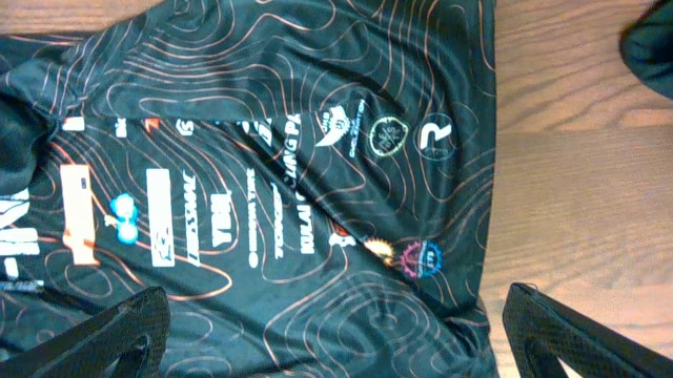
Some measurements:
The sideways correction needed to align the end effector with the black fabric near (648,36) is 296 mm right.
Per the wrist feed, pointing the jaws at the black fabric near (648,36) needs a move up.
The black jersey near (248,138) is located 254 mm from the end effector's fingertips.
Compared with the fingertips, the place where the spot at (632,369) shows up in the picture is lower.
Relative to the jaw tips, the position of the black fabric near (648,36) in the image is higher.
